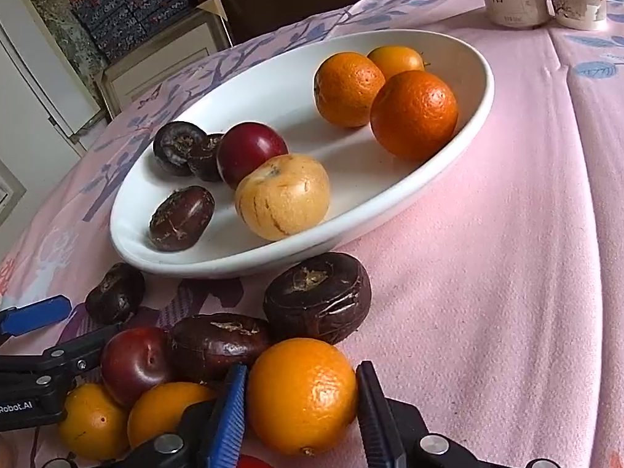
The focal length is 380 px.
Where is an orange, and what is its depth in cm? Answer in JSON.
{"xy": [302, 395], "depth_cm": 10.2}
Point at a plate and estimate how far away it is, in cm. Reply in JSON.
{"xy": [285, 106], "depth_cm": 28.5}
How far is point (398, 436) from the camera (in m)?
0.08
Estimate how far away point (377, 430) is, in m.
0.08
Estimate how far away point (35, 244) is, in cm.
37.8
